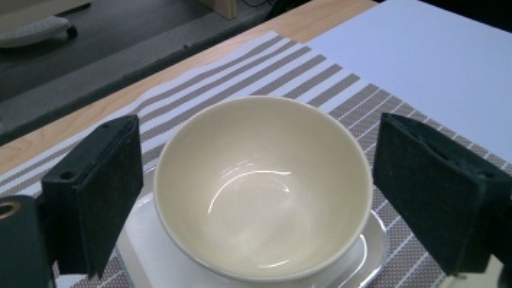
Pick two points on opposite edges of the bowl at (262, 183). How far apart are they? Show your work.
True span ≈ 11.7 cm
Opposite edges: (154, 188), (370, 188)
Span in the image = 370 − 154 = 216 px
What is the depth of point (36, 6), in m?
1.11
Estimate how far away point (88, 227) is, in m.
0.07
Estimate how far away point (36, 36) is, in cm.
154.8
